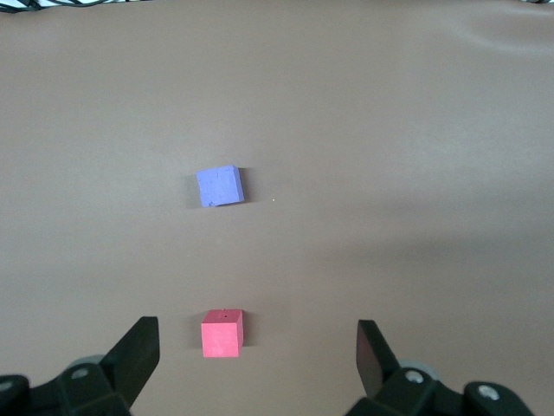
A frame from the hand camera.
| the surface at <357, 58> distance to camera | 569mm |
| depth at the surface at <292, 51> | 571mm |
| sensor-to-surface at <28, 178> distance | 598mm |
| the surface at <351, 318> z-depth | 602mm |
| the surface at <529, 399> depth (from camera) | 604mm |
| the surface at <269, 244> distance to camera | 596mm |
| the surface at <144, 117> depth (from camera) | 585mm |
